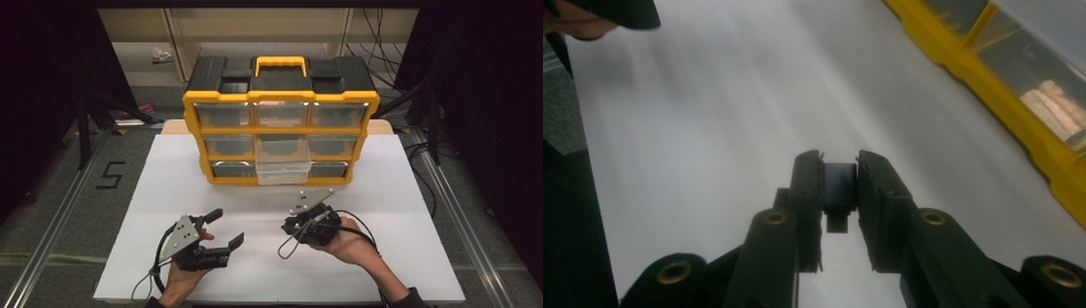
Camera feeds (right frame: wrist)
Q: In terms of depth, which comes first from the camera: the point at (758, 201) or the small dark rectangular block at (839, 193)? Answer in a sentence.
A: From the camera's viewpoint, the closer of the point at (758, 201) and the small dark rectangular block at (839, 193) is the small dark rectangular block at (839, 193).
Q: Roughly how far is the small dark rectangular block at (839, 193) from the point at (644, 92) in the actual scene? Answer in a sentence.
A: In the real scene, the small dark rectangular block at (839, 193) and the point at (644, 92) are separated by 22.0cm, point to point.
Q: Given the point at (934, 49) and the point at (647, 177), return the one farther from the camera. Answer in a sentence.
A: In this photo, of the point at (934, 49) and the point at (647, 177), the more distant one is the point at (934, 49).
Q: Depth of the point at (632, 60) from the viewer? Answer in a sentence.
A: The point at (632, 60) has a depth from the camera of 24.8cm.
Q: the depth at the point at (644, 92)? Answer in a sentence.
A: The z-distance from the camera to the point at (644, 92) is 23.5cm.
